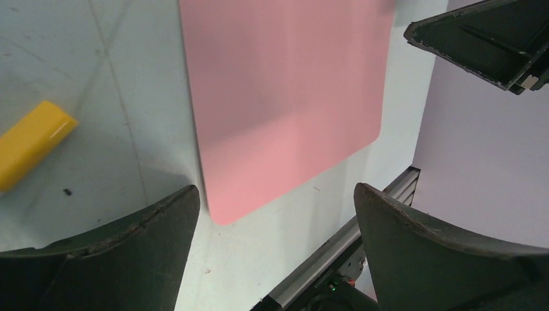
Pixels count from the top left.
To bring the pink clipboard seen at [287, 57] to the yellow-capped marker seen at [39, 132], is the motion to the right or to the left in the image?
Left.

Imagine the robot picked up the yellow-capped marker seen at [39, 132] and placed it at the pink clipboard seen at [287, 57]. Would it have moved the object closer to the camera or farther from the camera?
Farther.

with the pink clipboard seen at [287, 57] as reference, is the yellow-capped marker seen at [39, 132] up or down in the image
Down.

